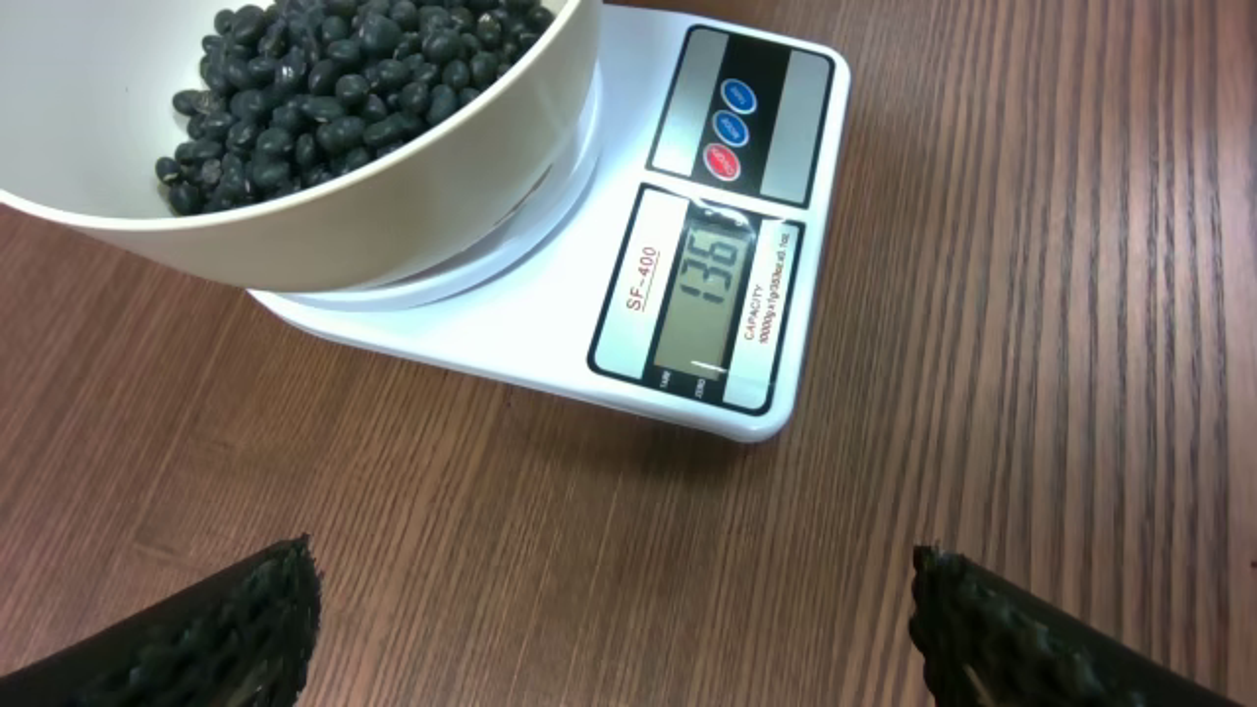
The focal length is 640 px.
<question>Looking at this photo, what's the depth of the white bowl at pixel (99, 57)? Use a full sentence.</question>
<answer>Measured from the camera, the white bowl at pixel (99, 57) is 0.190 meters away.</answer>
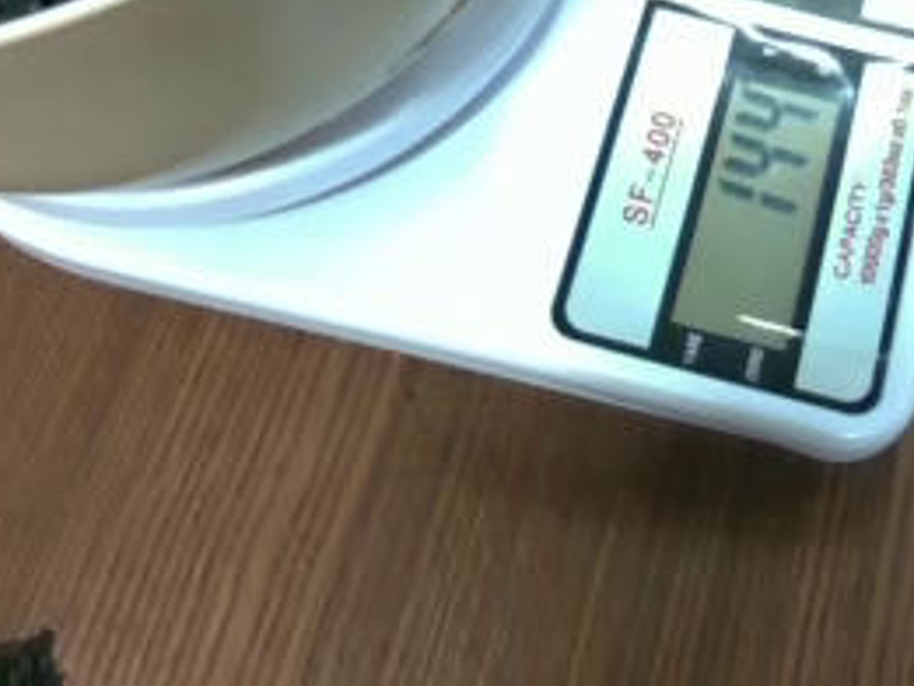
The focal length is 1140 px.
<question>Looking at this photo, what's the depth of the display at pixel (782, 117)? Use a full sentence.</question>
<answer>Measured from the camera, the display at pixel (782, 117) is 0.204 meters away.</answer>
